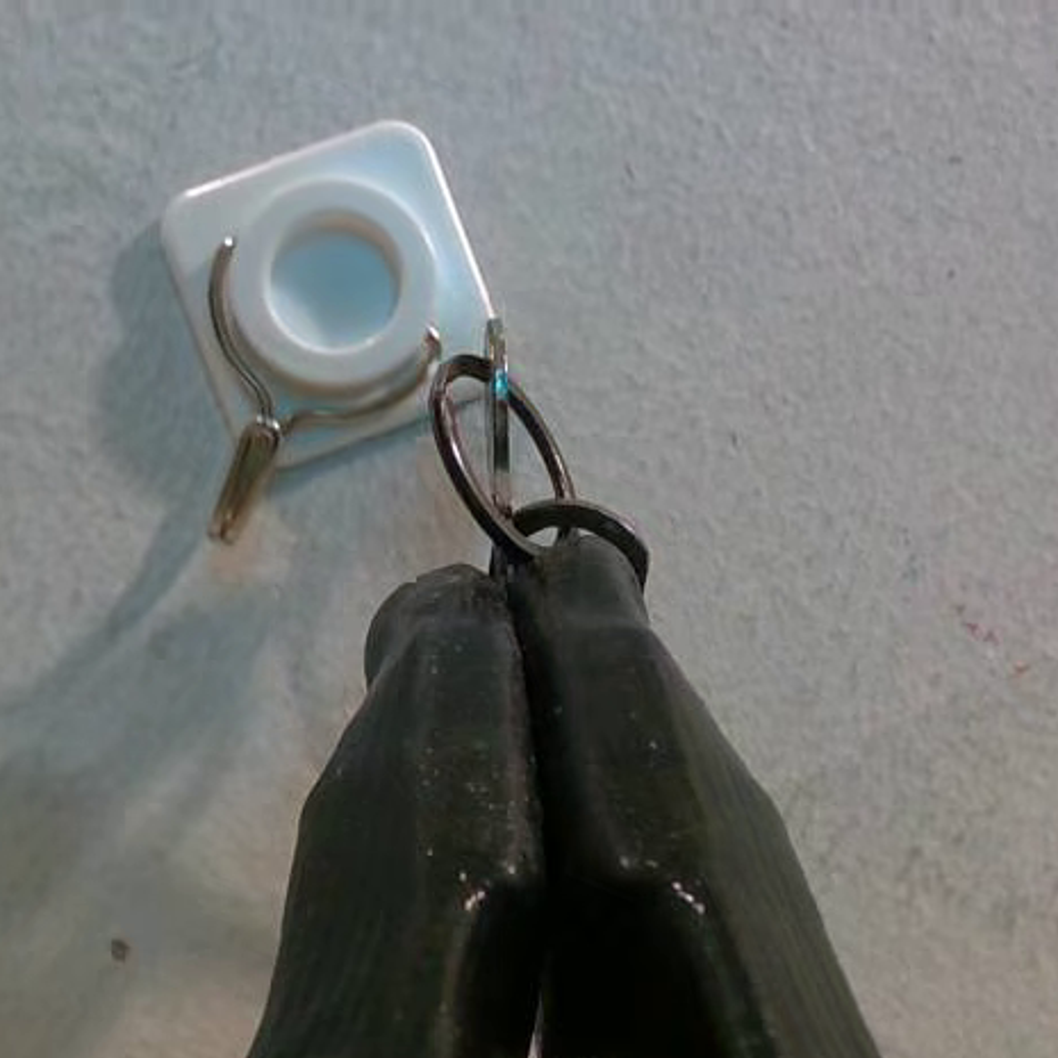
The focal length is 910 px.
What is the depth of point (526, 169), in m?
0.14
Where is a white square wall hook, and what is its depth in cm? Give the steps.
Pixel: (328, 278)
Edges: (258, 166), (359, 439)
Size in the image = √((359 − 258)² + (439 − 166)²) = 291 px
Physical size ≈ 4.4 cm
Distance from the camera = focal length × physical size ÷ size in the image = 910 × 4.4 ÷ 291 = 13.8 cm
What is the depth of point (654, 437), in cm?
14.7
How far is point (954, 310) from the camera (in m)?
0.15
